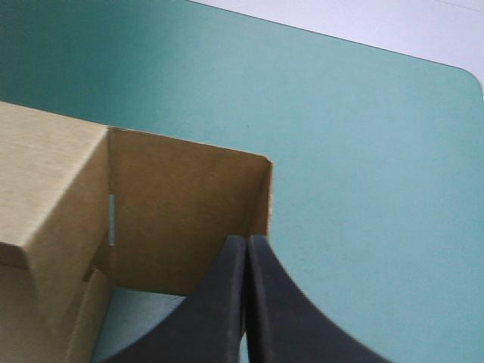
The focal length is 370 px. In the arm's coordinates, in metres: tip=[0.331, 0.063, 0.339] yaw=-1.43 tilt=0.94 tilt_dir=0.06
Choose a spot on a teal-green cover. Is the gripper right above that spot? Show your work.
Teal-green cover: pixel (370, 132)
Spot straight below the gripper: (202, 355)
Gap right in the image ≈ 0.207 m
Gap up in the image ≈ 0.277 m
Image right, in the arm's axes = (cos(yaw), sin(yaw)) = (cos(-1.43), sin(-1.43)) = (0.140, -0.990)
Image up, in the arm's axes = (-sin(yaw), cos(yaw)) = (0.990, 0.140)
Move = gap right × image right + gap up × image up = 0.207 × (0.140, -0.990) + 0.277 × (0.990, 0.140) = (0.303, -0.166) m
New position = tip + move = (0.331, 0.063) + (0.303, -0.166) = (0.634, -0.103) m
Length of the move = √(0.303² + (-0.166)²) = 0.345 m
Lined up (within 0.02 m)? 0.345 ≥ 0.02, so no
